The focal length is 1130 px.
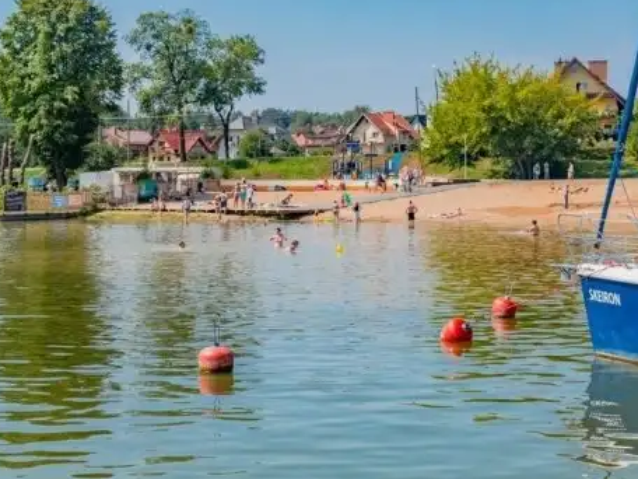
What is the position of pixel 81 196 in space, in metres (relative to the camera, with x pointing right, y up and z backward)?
(-16.08, 2.92, -77.80)

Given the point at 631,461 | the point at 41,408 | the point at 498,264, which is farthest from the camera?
the point at 498,264

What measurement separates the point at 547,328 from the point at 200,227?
4104 cm

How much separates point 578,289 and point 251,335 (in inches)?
456

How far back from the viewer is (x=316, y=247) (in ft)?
159

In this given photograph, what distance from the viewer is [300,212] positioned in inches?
2747

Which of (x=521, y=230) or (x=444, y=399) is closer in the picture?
(x=444, y=399)

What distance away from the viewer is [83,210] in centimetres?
7623

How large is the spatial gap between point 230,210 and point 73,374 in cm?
5167

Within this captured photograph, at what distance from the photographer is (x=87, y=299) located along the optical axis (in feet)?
102

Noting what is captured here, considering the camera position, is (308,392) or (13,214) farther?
(13,214)

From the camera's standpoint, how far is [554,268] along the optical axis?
37361mm

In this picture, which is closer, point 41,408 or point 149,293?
point 41,408

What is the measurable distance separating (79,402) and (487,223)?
45.0 meters

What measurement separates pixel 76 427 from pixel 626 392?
834 cm

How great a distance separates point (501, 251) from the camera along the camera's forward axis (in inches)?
1757

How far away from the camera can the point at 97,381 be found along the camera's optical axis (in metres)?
19.2

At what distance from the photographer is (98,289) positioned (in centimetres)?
3353

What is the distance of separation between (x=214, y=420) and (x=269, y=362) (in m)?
4.70

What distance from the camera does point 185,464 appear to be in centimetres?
1389

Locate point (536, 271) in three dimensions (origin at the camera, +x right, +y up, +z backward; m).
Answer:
(7.17, -1.04, -36.72)

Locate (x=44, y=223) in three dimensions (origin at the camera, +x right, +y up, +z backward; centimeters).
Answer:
(-1673, 100, -6999)

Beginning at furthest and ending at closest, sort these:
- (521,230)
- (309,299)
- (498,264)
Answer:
(521,230), (498,264), (309,299)
